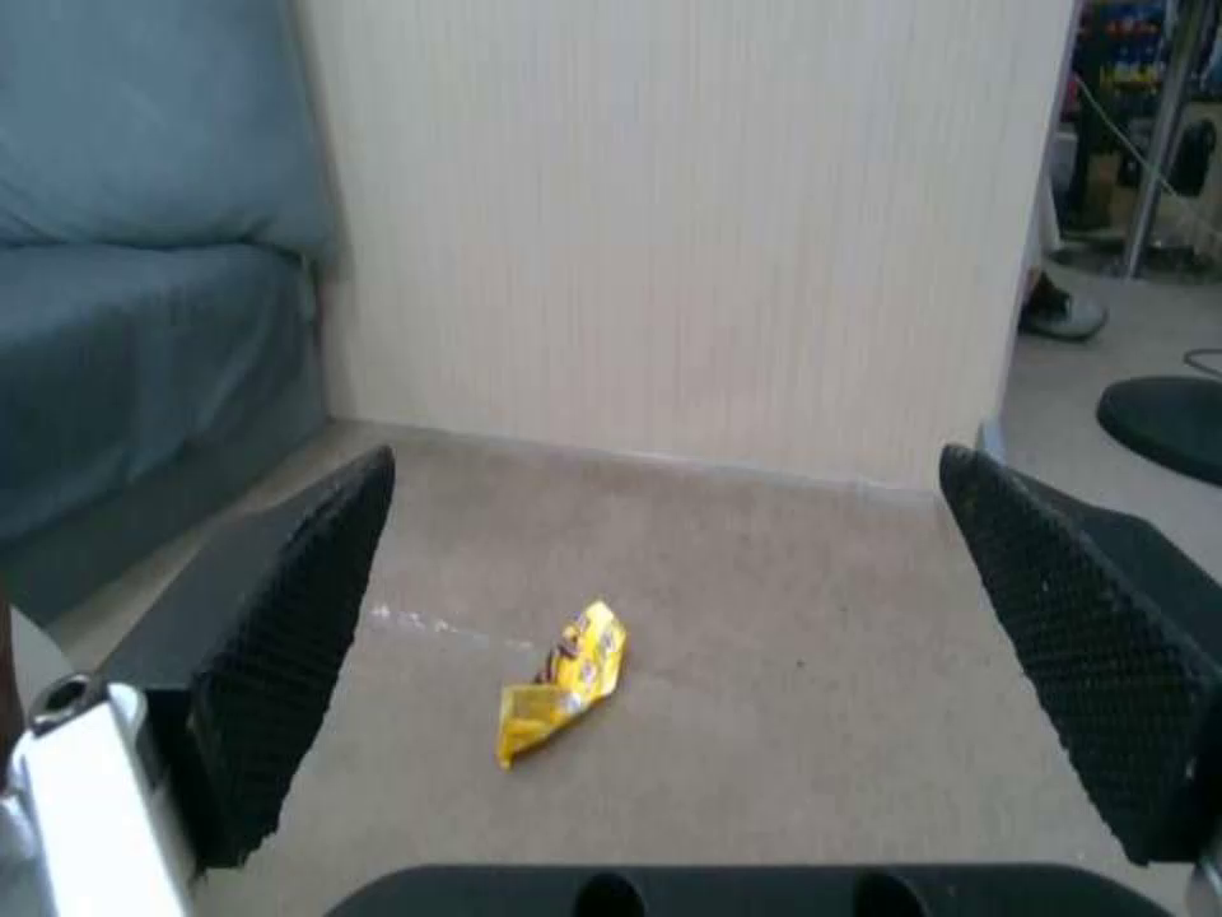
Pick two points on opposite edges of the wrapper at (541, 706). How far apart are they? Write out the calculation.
Real span ≈ 18.9 cm
Edge pixels: (496, 752), (624, 624)
Span in the image = sqrt((624 - 496)^2 + (752 - 624)^2) = 181 px
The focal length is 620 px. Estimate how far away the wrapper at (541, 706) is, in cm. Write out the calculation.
Distance from the camera = focal length * real span / span in the image = 620 * 18.9 / 181 = 64.7 cm
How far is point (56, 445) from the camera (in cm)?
75.2
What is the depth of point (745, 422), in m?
1.089
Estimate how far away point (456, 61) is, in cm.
100.1
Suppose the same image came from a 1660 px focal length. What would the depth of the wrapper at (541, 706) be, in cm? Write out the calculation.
Distance from the camera = focal length * real span / span in the image = 1660 * 18.9 / 181 = 173.3 cm
